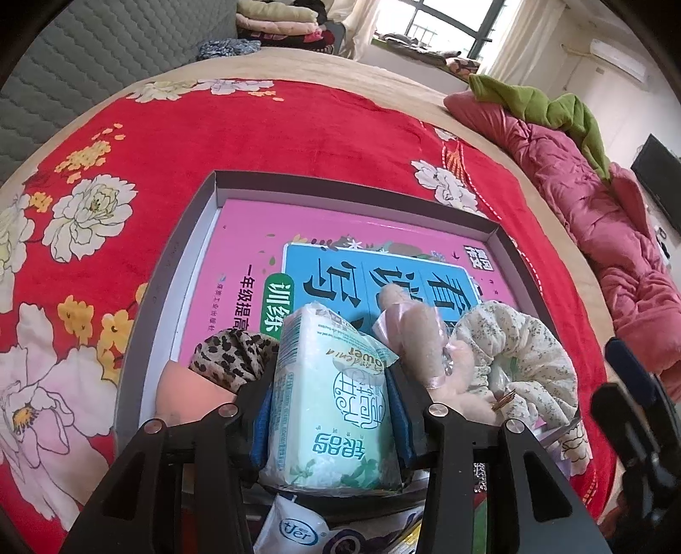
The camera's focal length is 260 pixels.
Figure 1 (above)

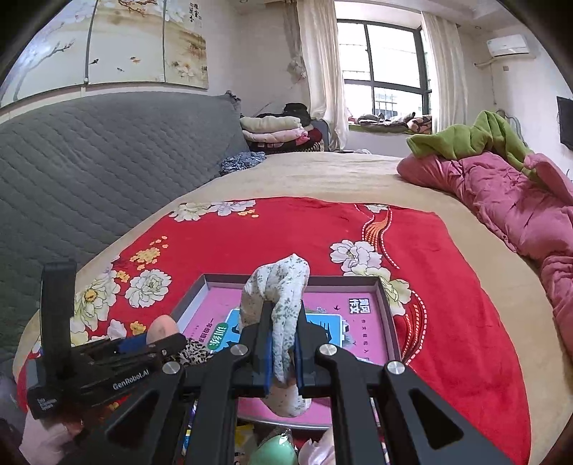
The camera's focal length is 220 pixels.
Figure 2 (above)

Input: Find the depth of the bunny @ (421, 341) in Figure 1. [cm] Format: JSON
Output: {"value_cm": 11.5}
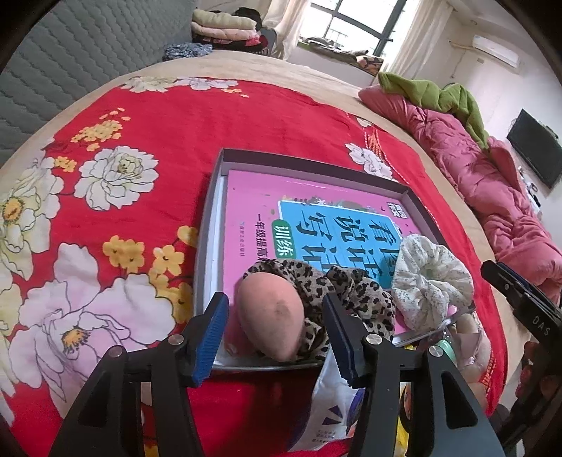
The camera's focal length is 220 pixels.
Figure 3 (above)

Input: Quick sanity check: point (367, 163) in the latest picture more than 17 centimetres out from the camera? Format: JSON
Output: {"value": true}
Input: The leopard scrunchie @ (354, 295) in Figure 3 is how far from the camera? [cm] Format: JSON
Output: {"value_cm": 15.3}
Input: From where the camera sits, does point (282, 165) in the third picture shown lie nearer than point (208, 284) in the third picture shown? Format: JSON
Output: {"value": false}
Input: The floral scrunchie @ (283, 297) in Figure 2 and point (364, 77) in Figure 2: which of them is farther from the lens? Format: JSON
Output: {"value": "point (364, 77) in Figure 2"}
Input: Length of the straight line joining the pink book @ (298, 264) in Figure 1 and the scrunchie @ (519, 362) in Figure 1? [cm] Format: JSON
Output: {"value_cm": 16.9}
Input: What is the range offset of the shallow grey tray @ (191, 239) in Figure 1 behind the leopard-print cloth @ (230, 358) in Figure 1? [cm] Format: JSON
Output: {"value_cm": 4.9}
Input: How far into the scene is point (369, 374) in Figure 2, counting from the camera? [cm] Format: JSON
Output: {"value_cm": 6.5}
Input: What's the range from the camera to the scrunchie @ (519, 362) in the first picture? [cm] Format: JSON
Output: {"value_cm": 13.8}
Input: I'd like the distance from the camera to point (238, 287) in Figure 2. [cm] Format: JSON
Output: {"value_cm": 37.0}
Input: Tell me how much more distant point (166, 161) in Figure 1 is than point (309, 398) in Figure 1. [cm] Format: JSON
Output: {"value_cm": 12.6}
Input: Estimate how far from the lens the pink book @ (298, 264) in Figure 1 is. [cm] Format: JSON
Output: {"value_cm": 18.5}
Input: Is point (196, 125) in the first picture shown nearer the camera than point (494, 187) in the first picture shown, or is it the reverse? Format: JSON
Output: {"value": "point (196, 125) in the first picture shown"}
